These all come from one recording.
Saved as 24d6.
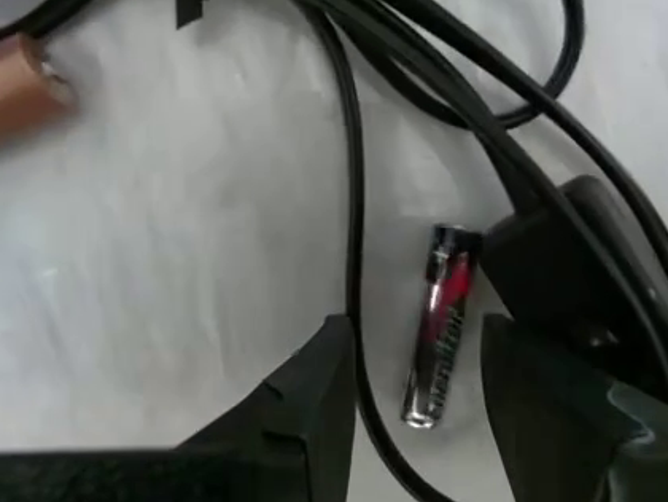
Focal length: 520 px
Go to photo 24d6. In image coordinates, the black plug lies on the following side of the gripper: right.
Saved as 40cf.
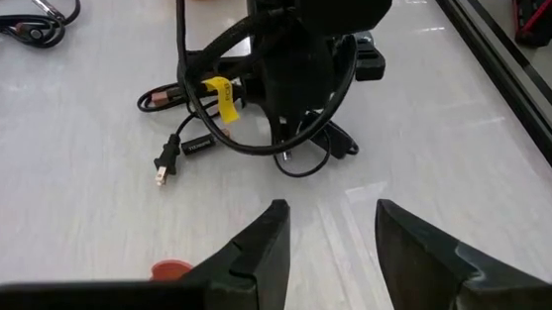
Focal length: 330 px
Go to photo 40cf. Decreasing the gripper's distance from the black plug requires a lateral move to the left.
